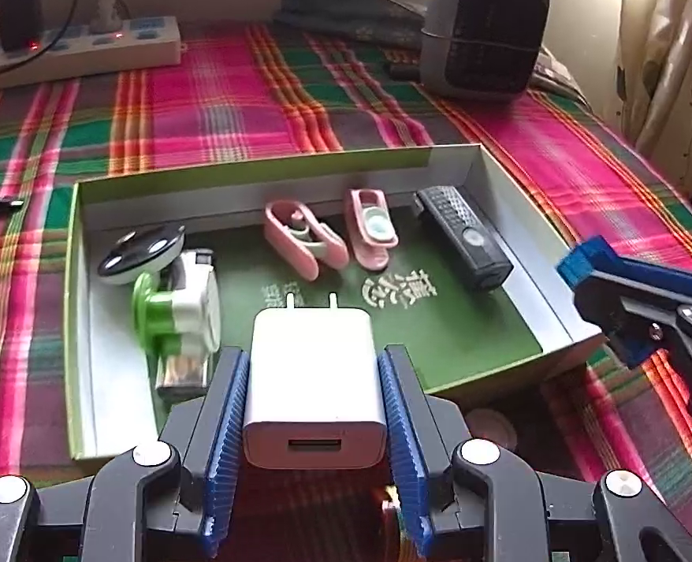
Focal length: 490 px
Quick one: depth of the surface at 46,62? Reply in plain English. I'd estimate 33.5 cm.
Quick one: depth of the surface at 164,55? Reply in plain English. I'd estimate 37.8 cm.
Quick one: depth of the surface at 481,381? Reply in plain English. I'd estimate 18.3 cm.
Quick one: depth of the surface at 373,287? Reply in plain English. I'd estimate 24.7 cm.
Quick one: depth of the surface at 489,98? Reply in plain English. I'd estimate 42.7 cm.
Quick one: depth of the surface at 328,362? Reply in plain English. I'd estimate 11.6 cm.
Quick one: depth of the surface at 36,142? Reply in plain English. The surface at 36,142 sits about 28.5 cm away.
